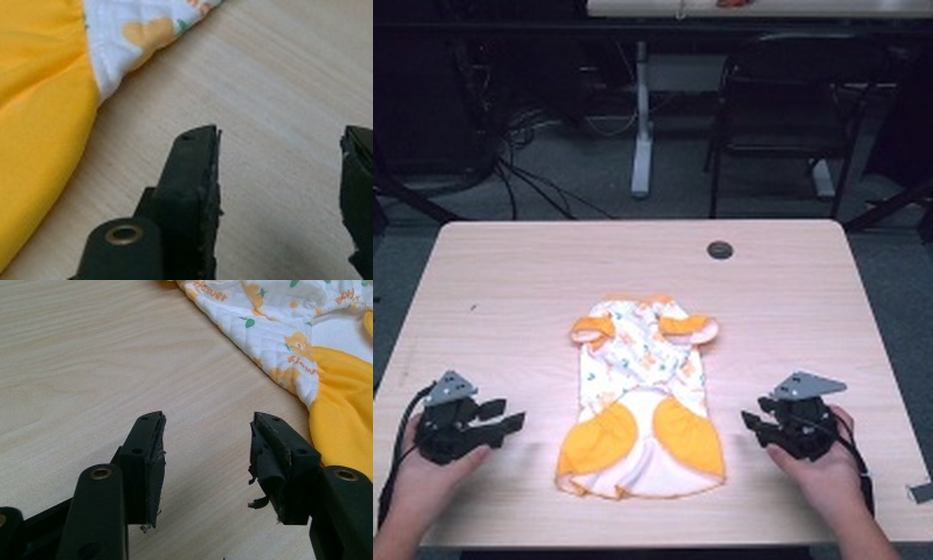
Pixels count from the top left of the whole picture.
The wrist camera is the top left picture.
Tell me how far into the scene the point at 63,266 sits, measured from the camera.
A. 0.132 m
B. 0.060 m
C. 0.288 m
A.
quick check: the point at 164,124 or the point at 297,219 closer to cam?
A. the point at 164,124
B. the point at 297,219
B.
Where along the depth axis is the point at 145,149, counting from the camera?
A. 0.147 m
B. 0.208 m
A.
